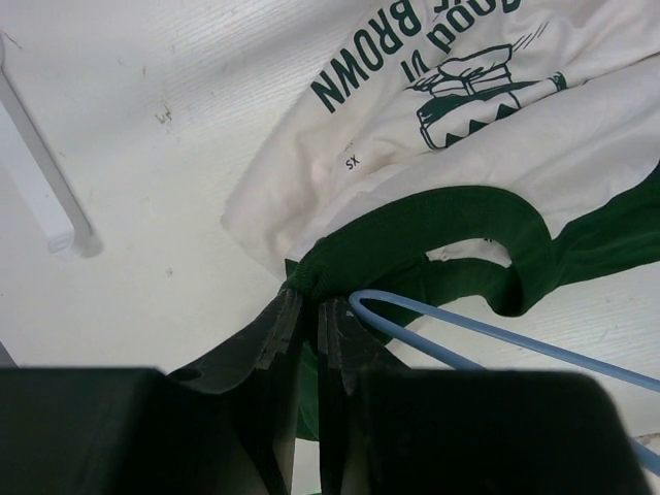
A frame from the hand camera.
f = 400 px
> Pixel x=66, y=133 — depth? Answer in m.
~0.338 m
> Pixel x=622, y=255 — depth? Answer in m.
~0.285 m
> Pixel x=269, y=426 — depth? Answer in m.
~0.079 m
> Pixel x=632, y=215 — depth? Answer in m.
~0.262 m
> Pixel x=632, y=322 — depth? Answer in m.
~0.334 m
> Pixel x=87, y=140 — depth? Answer in m.
~0.338 m
